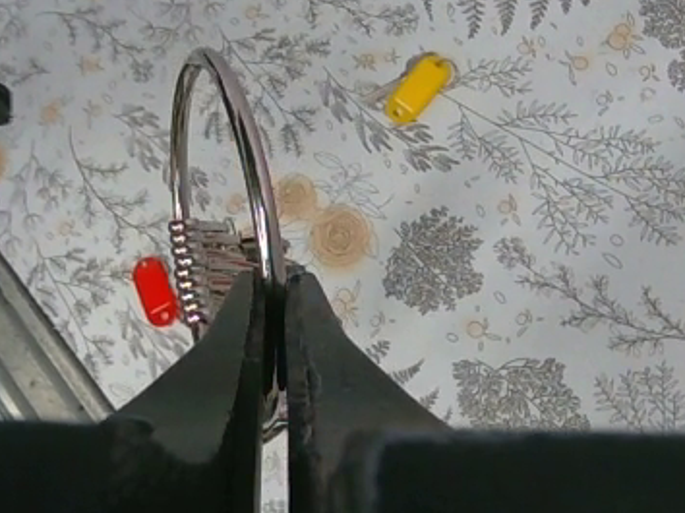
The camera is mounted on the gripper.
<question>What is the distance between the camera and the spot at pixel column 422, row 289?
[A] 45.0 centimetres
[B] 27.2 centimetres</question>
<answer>A</answer>
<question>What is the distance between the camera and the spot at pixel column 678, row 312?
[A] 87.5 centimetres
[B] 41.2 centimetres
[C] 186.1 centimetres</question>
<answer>B</answer>
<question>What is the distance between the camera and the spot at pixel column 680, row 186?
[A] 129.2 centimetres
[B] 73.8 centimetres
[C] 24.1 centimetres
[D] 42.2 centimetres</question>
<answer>D</answer>
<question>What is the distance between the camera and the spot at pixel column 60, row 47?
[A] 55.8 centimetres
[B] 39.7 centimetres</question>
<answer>A</answer>
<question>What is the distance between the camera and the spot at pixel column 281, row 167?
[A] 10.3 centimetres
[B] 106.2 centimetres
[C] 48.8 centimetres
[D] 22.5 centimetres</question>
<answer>C</answer>
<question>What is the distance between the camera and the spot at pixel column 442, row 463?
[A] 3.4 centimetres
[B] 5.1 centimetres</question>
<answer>A</answer>
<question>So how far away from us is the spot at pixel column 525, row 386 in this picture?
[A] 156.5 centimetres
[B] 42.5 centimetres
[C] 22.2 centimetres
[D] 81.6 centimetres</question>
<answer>B</answer>
